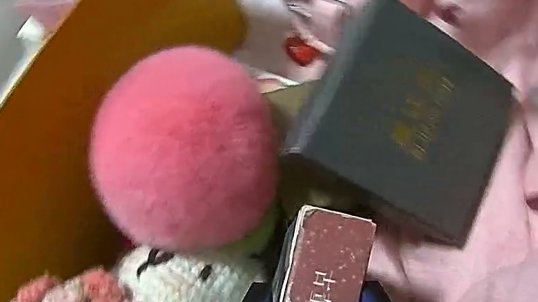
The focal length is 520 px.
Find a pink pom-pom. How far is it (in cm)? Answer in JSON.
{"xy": [183, 157], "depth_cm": 18.3}
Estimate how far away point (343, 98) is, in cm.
19.1
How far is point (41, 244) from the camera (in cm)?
21.8
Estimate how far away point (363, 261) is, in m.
0.152
